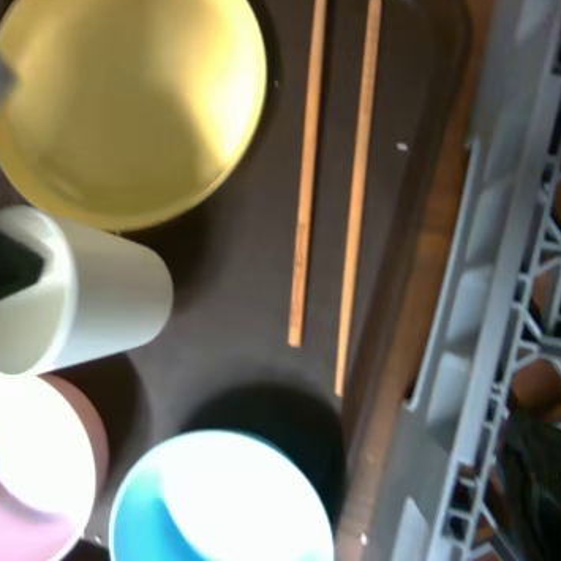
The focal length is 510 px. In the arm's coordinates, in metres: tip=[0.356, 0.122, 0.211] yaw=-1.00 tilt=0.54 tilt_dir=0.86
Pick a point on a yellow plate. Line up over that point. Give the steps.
Yellow plate: pixel (122, 124)
Going straight down, the gripper lands at: (298, 362)
Error right in the picture ≈ -0.113 m
Error up in the picture ≈ 0.152 m
Picture right, in the arm's axes = (cos(yaw), sin(yaw)) = (cos(-1.00), sin(-1.00)) = (0.540, -0.841)
Picture up, in the arm's axes = (-sin(yaw), cos(yaw)) = (0.841, 0.540)
Move = error right × picture right + error up × picture up = -0.113 × (0.540, -0.841) + 0.152 × (0.841, 0.540) = (0.067, 0.177) m
Target = tip + move = (0.356, 0.122) + (0.067, 0.177) = (0.423, 0.299) m
Distance to move = √(0.067² + 0.177²) = 0.189 m
Lined up before the move (within 0.02 m)? 0.189 ≥ 0.02, so no
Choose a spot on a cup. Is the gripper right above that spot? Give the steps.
Cup: pixel (59, 332)
Going straight down, the gripper lands at: (298, 362)
Error right in the picture ≈ -0.095 m
Error up in the picture ≈ 0.020 m
Picture right, in the arm's axes = (cos(yaw), sin(yaw)) = (cos(-1.00), sin(-1.00)) = (0.540, -0.841)
Picture up, in the arm's axes = (-sin(yaw), cos(yaw)) = (0.841, 0.540)
Move = error right × picture right + error up × picture up = -0.095 × (0.540, -0.841) + 0.020 × (0.841, 0.540) = (-0.034, 0.091) m
Target = tip + move = (0.356, 0.122) + (-0.034, 0.091) = (0.322, 0.213) m
Distance to move = √((-0.034)² + 0.091²) = 0.097 m
Lined up (within 0.02 m)? 0.097 ≥ 0.02, so no
